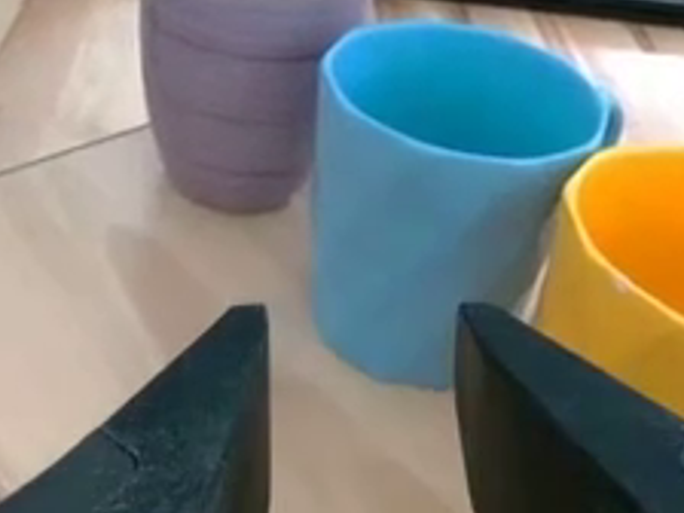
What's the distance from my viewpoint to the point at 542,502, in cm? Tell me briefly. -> 8.2 centimeters from the camera.
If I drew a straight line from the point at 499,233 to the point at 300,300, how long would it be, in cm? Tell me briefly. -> approx 10.2 centimeters
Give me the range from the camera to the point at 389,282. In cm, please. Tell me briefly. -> About 31.0 centimeters from the camera.
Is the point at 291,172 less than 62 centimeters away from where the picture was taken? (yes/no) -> Yes
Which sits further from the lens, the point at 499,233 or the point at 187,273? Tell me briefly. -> The point at 187,273, by depth.
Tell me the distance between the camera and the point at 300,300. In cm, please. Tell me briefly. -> 36.5 centimeters or so.
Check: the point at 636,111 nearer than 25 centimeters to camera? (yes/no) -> No
